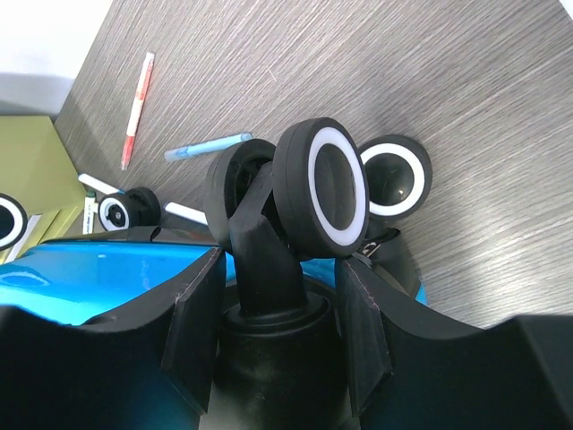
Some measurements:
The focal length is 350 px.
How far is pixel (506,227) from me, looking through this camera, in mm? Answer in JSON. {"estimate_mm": 232}
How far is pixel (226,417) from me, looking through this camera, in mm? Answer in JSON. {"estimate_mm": 110}
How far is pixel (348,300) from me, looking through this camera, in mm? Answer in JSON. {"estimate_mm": 107}
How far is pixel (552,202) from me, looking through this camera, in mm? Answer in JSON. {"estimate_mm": 215}
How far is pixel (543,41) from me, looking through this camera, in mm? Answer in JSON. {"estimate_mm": 200}
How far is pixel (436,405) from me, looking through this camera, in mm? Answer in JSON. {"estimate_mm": 53}
